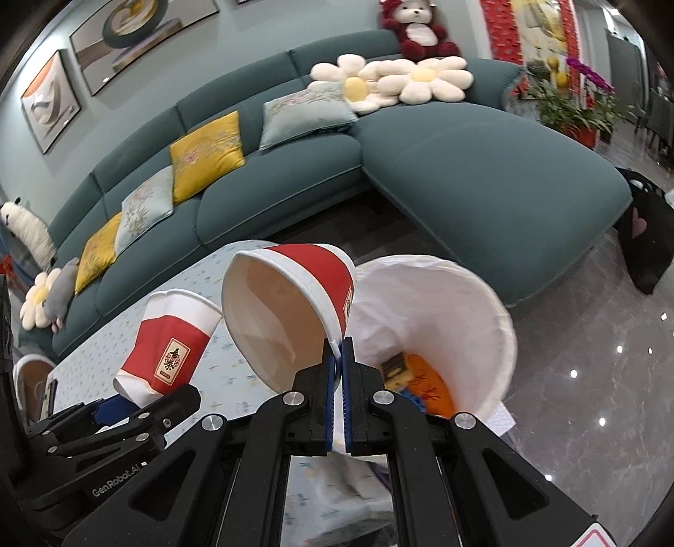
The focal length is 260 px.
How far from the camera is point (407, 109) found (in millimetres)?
908

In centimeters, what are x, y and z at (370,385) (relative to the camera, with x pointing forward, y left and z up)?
(8.7, -1.1, -3.6)

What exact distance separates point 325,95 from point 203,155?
2.023ft

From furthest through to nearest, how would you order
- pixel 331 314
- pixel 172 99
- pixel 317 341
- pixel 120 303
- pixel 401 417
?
pixel 172 99 → pixel 120 303 → pixel 317 341 → pixel 331 314 → pixel 401 417

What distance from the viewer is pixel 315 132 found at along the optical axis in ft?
3.207

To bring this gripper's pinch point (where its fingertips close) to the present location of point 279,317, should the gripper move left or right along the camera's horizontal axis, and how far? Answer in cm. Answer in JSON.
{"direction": "left", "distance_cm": 3.4}

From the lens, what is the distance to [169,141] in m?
1.101

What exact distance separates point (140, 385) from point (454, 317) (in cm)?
36.6

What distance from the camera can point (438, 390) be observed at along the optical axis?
0.387 m

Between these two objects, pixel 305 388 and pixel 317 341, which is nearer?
pixel 305 388

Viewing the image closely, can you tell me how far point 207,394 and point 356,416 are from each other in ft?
1.064

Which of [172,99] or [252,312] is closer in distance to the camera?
[252,312]

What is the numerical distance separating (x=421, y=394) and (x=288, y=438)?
0.382 meters

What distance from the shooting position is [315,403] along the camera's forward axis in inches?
3.10

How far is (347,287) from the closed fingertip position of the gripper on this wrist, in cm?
3.5

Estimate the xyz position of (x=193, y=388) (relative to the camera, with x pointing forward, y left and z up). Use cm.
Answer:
(12.9, 8.6, -6.3)

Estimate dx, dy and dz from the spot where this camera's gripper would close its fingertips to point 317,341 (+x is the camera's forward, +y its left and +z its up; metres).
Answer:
(0.009, 0.012, 0.005)

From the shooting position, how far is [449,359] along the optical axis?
0.381m

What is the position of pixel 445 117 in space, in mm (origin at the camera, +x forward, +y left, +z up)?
(766, -394, 610)

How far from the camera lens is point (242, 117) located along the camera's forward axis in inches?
43.55

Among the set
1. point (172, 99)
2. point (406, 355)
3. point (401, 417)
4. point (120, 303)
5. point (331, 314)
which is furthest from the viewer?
point (172, 99)

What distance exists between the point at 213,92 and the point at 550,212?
158.3 cm

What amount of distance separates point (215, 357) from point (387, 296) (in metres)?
0.272

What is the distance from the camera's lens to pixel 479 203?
0.466m

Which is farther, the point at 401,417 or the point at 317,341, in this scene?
the point at 317,341

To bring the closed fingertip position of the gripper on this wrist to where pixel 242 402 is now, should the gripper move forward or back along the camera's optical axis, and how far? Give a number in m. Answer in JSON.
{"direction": "forward", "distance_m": 0.161}

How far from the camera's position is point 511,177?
476 millimetres
